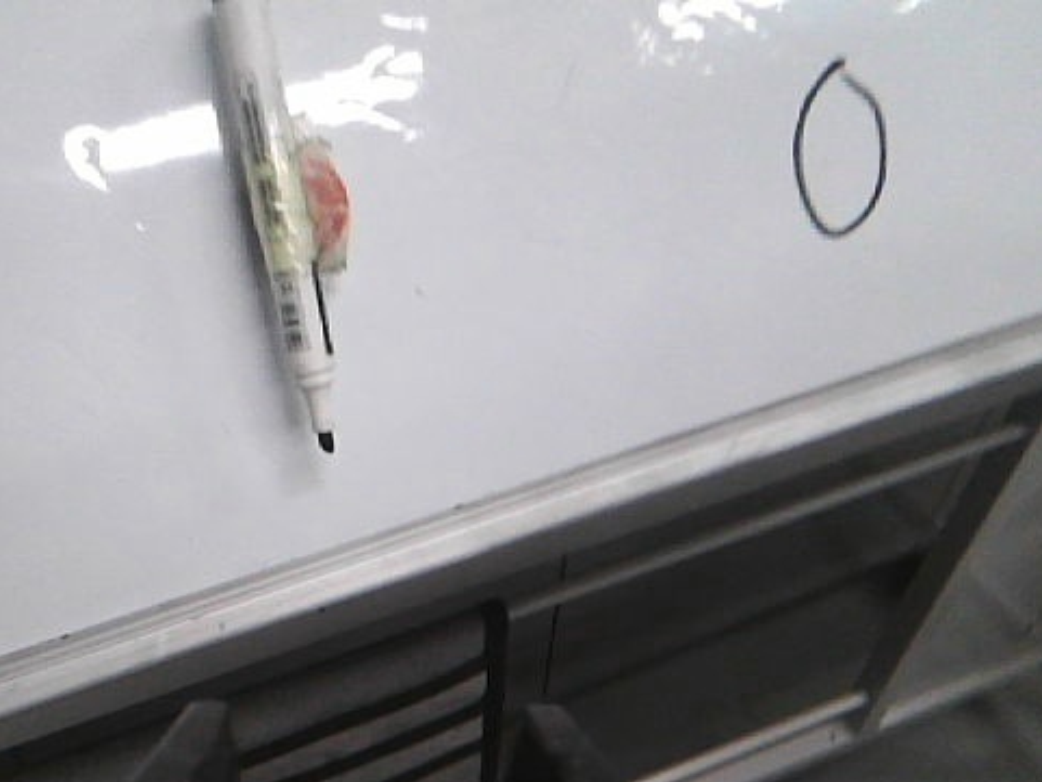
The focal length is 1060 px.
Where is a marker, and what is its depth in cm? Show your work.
Pixel: (258, 113)
Endpoints: (257, 229), (308, 218)
Span in pixels = sqrt((308 - 257)**2 + (229 - 218)**2) = 52 px
Physical span ~ 1.5 cm
Depth = focal length * physical span / span in pixels = 1060 * 1.5 / 52 = 30.6 cm
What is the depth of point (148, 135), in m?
0.309
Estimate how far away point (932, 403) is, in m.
0.416
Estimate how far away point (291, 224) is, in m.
0.306
